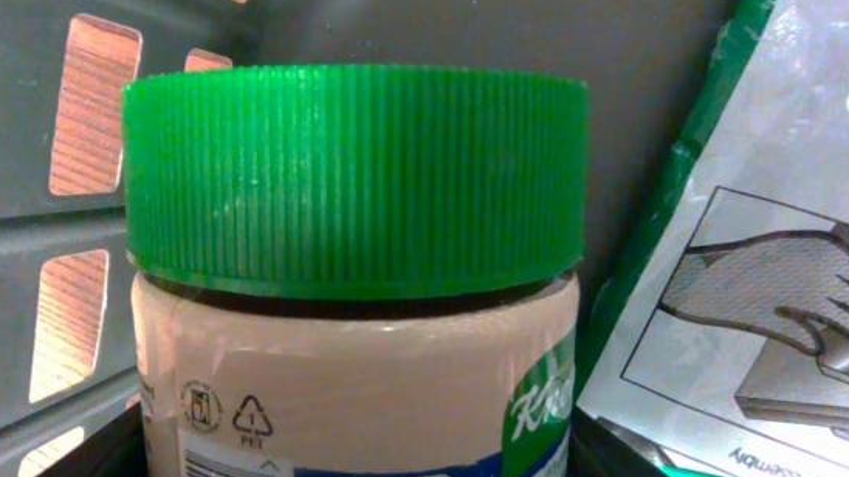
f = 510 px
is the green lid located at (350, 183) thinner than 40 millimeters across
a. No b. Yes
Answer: b
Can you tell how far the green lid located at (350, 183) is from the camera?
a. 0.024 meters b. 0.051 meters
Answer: b
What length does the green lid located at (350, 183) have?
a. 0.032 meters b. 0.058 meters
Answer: b
